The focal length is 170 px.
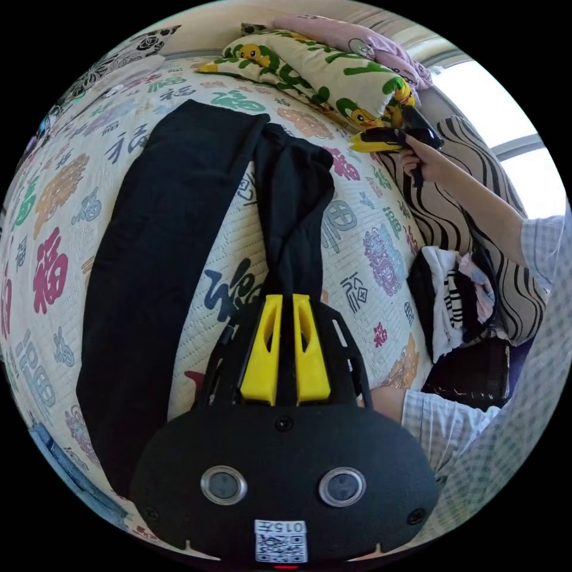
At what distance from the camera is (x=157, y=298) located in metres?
0.15

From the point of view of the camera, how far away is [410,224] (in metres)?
0.51

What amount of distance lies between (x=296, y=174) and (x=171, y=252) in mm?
243

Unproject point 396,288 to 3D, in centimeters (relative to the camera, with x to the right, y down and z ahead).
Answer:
(26.9, -0.8, 36.5)

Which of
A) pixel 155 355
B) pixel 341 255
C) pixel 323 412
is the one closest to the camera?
pixel 323 412

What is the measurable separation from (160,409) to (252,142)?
0.42 m

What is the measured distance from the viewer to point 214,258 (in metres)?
0.19

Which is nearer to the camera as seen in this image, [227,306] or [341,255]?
[227,306]

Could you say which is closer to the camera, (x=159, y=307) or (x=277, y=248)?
(x=159, y=307)

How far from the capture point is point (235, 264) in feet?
0.66

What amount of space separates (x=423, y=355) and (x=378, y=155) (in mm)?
802

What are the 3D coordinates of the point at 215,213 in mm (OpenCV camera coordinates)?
(-95, -103, 192)

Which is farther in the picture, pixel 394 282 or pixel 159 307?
pixel 394 282

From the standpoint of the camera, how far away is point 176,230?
0.549 feet

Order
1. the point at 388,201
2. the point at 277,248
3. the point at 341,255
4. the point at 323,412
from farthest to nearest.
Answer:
the point at 388,201, the point at 341,255, the point at 277,248, the point at 323,412

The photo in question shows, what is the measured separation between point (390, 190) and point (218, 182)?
1.963 feet

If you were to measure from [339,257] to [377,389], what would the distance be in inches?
10.86

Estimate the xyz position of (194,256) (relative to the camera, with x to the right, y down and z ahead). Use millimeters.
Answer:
(-110, -41, 176)

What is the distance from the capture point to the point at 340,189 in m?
0.33

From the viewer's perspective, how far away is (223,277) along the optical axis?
0.19 metres

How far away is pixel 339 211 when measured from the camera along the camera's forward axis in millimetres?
309

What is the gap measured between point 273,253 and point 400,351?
373mm

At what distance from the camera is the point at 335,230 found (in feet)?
0.96
